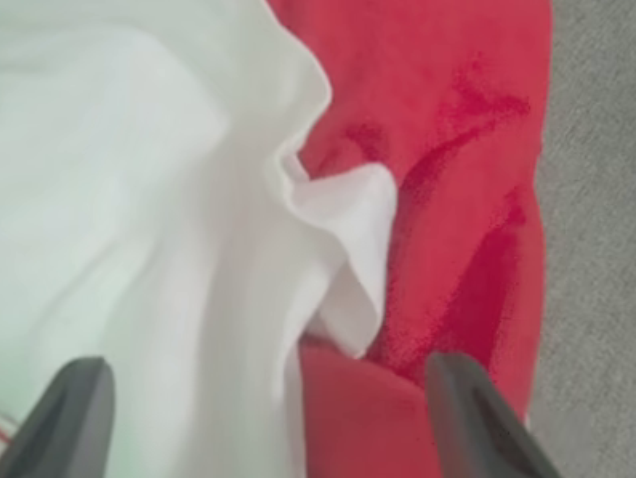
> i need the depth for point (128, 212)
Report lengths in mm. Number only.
144
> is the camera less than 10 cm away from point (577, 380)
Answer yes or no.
No
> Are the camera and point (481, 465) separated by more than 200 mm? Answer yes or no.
No
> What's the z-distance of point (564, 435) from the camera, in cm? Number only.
21.8
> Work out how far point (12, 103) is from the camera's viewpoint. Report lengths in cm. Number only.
14.6
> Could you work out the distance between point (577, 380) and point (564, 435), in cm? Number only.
1.6
